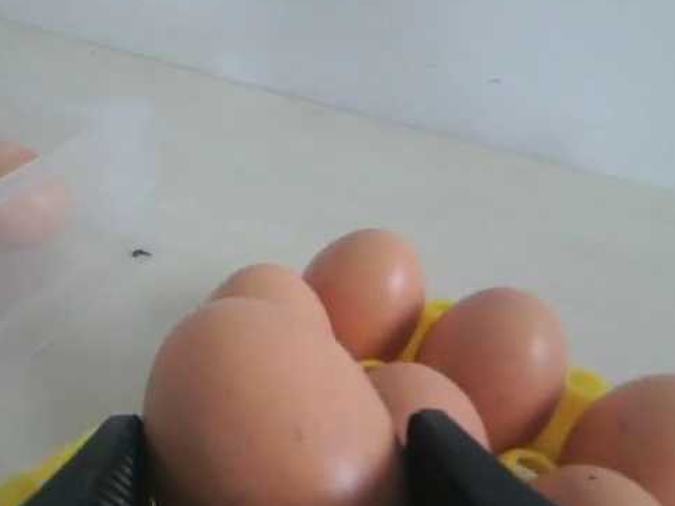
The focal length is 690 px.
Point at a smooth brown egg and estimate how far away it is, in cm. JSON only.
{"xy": [367, 276], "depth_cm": 21.6}
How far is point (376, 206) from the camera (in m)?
0.38
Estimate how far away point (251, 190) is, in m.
0.37
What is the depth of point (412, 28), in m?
0.43
